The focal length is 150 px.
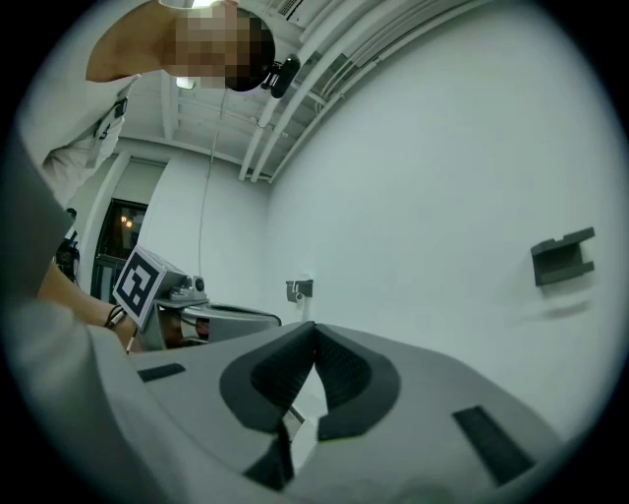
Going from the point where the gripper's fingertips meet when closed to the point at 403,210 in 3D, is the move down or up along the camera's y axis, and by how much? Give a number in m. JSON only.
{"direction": "up", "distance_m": 0.199}

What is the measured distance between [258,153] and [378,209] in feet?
6.172

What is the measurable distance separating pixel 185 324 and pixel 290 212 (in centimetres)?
131.5

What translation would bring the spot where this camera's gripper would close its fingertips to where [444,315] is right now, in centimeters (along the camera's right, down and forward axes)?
(38.9, 14.5, 22.6)

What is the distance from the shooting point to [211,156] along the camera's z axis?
1.606 metres

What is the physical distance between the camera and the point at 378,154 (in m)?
0.628

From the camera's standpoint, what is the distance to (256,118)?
1138mm

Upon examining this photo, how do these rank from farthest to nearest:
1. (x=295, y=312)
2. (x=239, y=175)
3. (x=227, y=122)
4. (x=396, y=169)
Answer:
(x=239, y=175) → (x=227, y=122) → (x=295, y=312) → (x=396, y=169)

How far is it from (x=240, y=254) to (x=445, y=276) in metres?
1.893

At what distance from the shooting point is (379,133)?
633mm

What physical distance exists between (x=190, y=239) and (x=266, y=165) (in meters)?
1.501

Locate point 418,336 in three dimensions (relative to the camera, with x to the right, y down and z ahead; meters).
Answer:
(0.331, 0.283, 0.380)

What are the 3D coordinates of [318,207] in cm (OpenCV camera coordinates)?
(2.3, -28.1, 98.3)

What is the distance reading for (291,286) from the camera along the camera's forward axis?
35.30 inches

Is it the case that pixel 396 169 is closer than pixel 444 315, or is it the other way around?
pixel 444 315

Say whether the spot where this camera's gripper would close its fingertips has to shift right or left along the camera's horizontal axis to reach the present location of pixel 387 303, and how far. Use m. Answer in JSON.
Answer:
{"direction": "right", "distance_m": 0.274}

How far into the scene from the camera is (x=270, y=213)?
1.878 meters

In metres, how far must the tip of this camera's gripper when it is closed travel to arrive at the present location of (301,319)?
0.922

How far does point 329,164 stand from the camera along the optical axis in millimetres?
967

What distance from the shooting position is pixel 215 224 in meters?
1.618

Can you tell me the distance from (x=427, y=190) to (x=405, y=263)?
10.75 inches

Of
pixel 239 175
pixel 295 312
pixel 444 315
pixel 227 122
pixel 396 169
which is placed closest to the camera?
pixel 444 315

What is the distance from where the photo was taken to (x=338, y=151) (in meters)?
0.906

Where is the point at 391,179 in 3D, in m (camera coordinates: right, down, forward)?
(0.326, -0.295, 0.561)

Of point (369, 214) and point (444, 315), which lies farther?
point (369, 214)

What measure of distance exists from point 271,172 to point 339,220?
5.916 ft

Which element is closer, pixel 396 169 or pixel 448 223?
pixel 448 223
